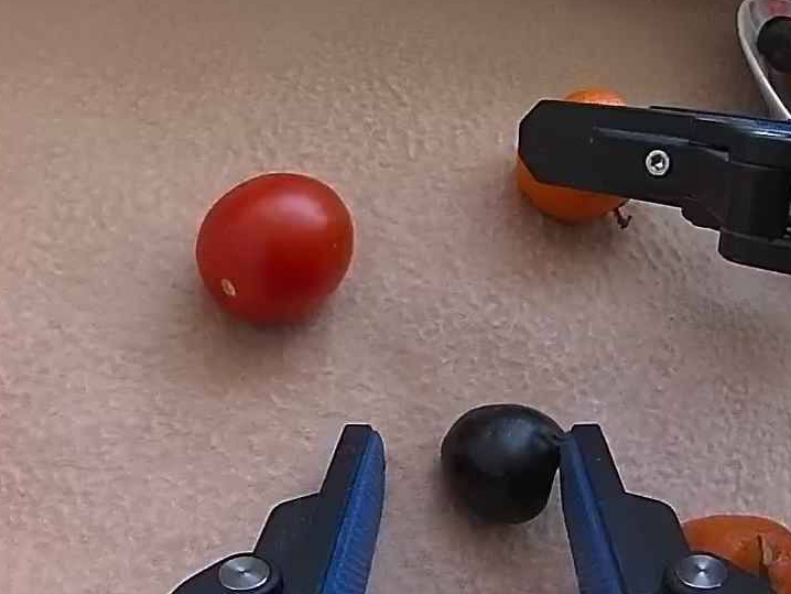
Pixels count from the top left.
After a 90-degree clockwise rotation of the image, is the small dark fruit at column 500, row 461 positioned below or above the red tomato at column 274, row 249? below
After spinning the image a full circle, would the red tomato at column 274, row 249 lie right or left of centre? left
